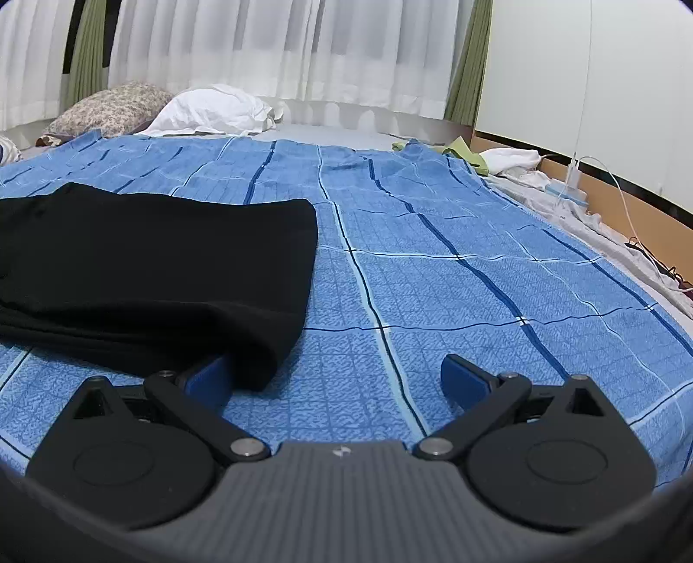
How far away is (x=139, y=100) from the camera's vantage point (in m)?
1.005

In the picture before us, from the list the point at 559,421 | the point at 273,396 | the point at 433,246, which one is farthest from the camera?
the point at 433,246

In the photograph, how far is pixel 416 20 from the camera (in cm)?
124.7

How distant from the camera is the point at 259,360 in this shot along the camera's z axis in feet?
0.385

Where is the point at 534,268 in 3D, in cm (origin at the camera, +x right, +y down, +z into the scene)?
(18.6, -0.9, 28.0)

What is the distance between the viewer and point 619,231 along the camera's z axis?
59.7 centimetres

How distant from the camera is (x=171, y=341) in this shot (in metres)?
0.113

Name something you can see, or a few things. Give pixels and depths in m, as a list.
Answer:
- crumpled white pillow (212, 111): 0.965 m
- floral-print pillow (108, 108): 0.870 m

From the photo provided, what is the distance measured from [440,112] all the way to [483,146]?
1.128 ft

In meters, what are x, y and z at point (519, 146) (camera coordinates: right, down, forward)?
(0.690, -0.517, 1.072)

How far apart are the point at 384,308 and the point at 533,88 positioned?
122.7 cm

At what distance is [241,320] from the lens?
11.6cm

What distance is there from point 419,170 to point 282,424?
59.1 cm

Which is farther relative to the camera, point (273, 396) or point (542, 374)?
point (542, 374)

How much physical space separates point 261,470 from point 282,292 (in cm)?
13.4

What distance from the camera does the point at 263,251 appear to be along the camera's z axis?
0.700ft

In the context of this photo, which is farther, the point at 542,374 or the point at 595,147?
the point at 595,147

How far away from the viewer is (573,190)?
0.682 meters
